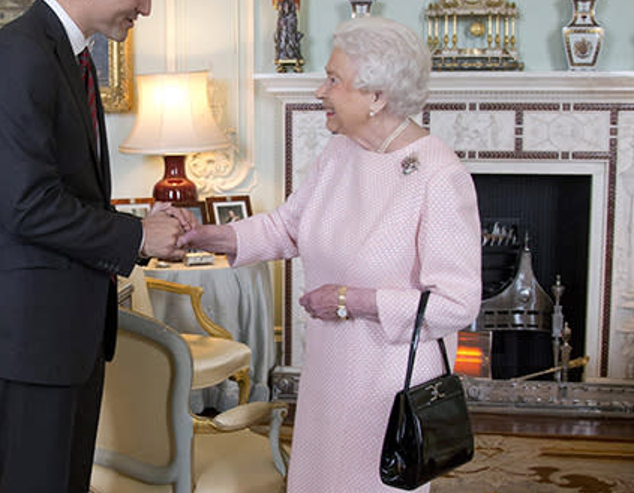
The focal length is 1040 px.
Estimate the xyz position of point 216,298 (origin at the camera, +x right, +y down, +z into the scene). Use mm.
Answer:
(-471, 246, 4858)

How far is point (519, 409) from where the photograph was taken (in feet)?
16.8

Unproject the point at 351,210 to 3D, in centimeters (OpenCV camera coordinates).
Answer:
(8, -8, 234)

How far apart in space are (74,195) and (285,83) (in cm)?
315

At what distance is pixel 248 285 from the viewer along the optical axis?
196 inches

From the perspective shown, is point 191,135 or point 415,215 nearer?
point 415,215

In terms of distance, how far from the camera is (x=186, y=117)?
5.13m

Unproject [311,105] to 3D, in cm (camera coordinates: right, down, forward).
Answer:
(-3, -72, 528)

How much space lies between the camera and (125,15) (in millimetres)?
2263

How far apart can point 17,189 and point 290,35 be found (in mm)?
3404

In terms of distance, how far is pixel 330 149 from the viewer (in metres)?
2.48

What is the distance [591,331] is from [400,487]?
3.33 m

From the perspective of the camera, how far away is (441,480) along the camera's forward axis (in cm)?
404

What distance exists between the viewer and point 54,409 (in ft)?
7.17

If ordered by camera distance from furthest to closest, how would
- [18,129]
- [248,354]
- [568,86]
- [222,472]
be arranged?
[568,86] > [248,354] > [222,472] > [18,129]

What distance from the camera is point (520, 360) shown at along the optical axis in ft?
18.6

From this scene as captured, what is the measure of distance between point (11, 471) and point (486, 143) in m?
3.53

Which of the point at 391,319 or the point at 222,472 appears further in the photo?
the point at 222,472

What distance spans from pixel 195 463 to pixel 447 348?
823 mm

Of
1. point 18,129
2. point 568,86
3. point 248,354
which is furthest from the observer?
point 568,86

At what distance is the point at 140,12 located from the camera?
2315 millimetres

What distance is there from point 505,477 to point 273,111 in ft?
7.92

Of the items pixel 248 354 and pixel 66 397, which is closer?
pixel 66 397
